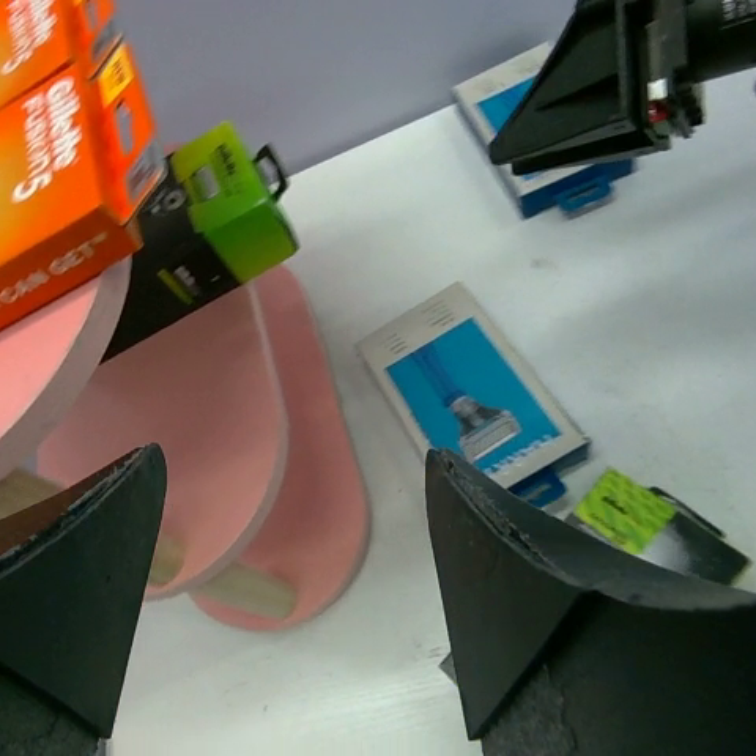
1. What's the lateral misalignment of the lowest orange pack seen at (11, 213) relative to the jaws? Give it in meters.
0.108 metres to the left
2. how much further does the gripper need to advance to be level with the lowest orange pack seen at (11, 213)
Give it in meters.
0.106 metres
